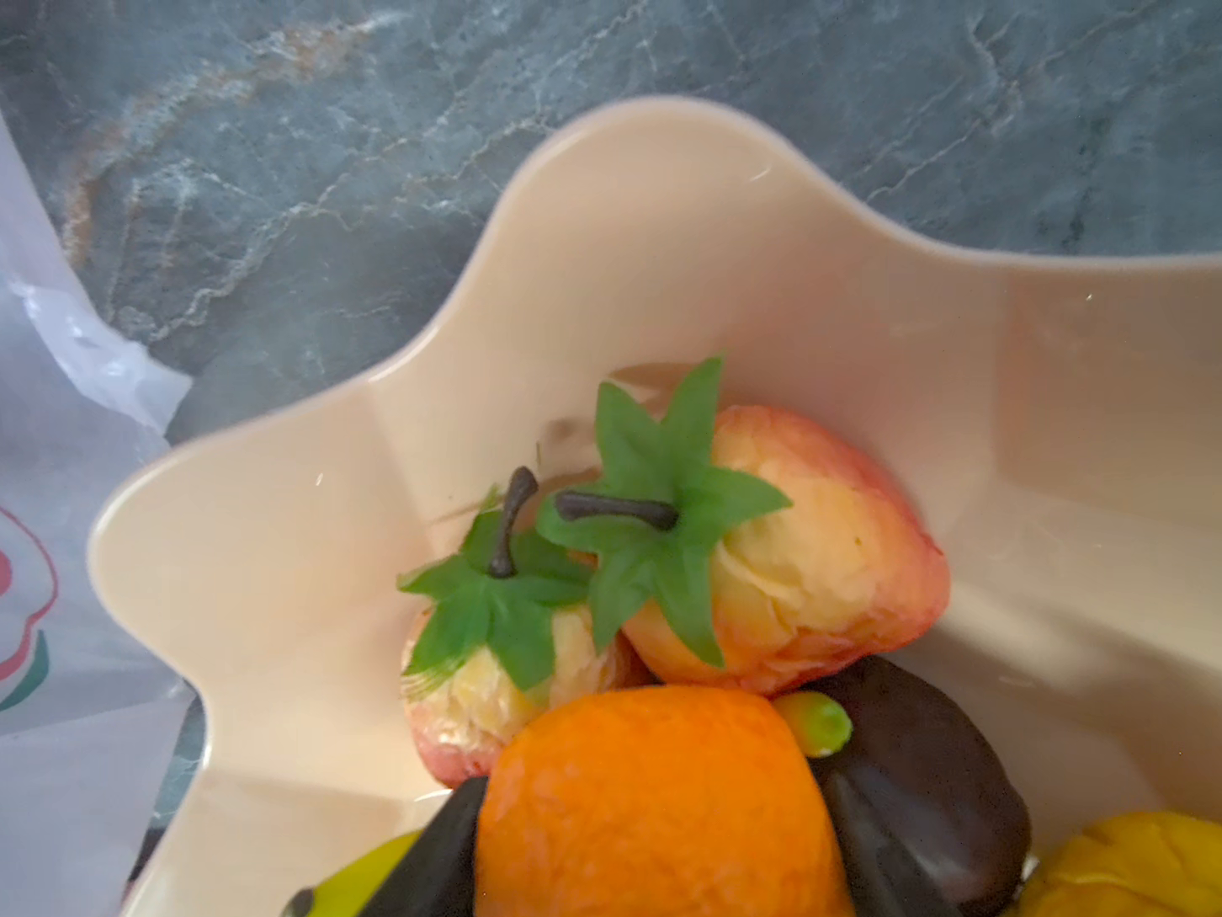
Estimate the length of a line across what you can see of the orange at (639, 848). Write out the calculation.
True span ≈ 4.9 cm
Opposite edges: (477, 848), (836, 848)
Span in the image = 836 − 477 = 359 px
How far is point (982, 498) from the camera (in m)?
0.12
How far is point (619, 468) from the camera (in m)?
0.10
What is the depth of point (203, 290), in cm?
14.9
